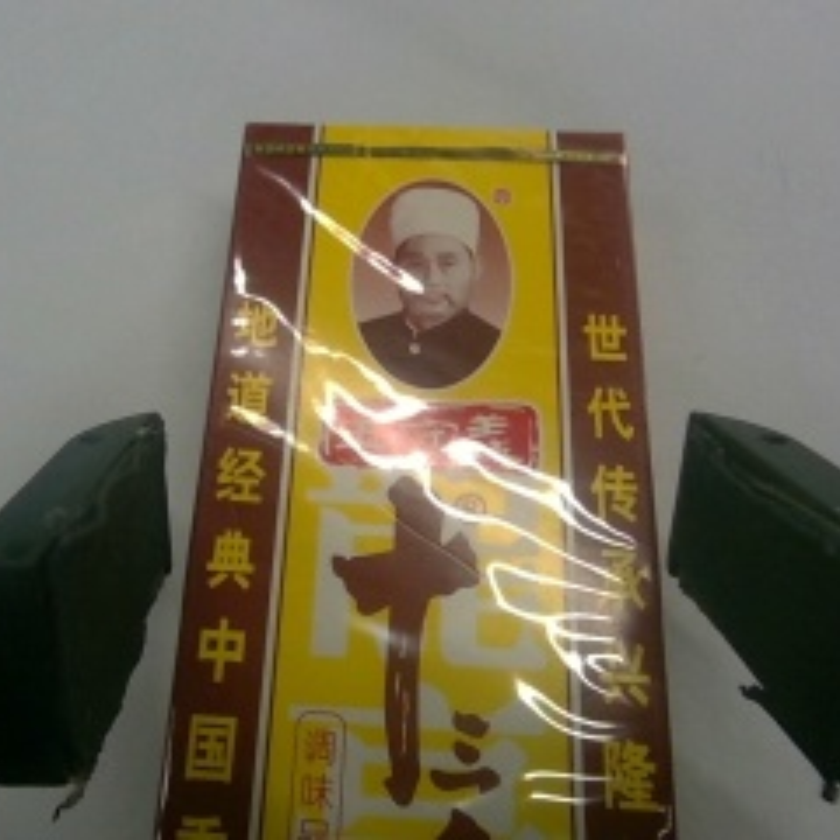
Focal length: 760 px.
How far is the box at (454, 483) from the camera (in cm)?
9.0
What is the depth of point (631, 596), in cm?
9.3
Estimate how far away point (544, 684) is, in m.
0.09
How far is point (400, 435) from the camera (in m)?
0.10
